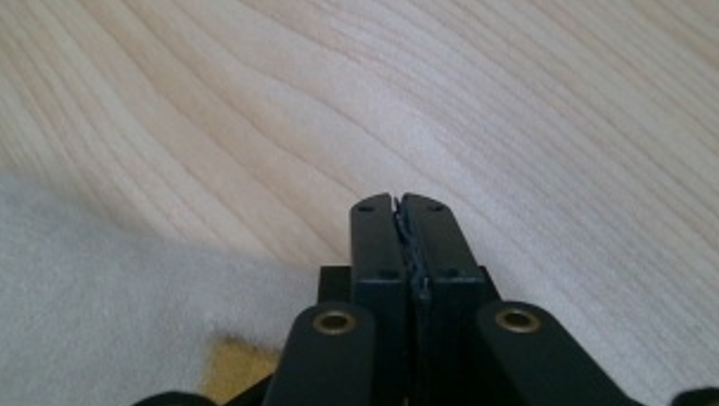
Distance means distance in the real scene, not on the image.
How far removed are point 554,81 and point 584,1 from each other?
0.098 ft

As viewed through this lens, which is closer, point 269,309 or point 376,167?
point 269,309

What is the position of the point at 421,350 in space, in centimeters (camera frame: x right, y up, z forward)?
(0.9, -2.2, 7.8)

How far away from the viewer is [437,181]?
13.1cm

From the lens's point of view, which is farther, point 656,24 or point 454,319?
point 656,24

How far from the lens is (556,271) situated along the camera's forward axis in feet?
0.400

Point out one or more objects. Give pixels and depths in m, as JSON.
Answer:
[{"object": "pale knit", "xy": [3, 309], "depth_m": 0.099}]

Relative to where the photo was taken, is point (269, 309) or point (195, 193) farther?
point (195, 193)

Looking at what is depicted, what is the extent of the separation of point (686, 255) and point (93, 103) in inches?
6.24

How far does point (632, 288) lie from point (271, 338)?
3.29 inches

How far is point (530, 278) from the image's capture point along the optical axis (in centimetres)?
12.2

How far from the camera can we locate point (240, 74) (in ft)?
0.474

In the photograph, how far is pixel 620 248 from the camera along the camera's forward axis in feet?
0.406

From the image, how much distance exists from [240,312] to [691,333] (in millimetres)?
99

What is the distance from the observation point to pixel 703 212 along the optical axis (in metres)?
0.126

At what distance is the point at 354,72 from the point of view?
0.143 m

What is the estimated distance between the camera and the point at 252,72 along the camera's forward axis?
145 mm

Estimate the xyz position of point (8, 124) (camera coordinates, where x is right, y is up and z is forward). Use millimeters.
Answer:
(-98, 22, 141)
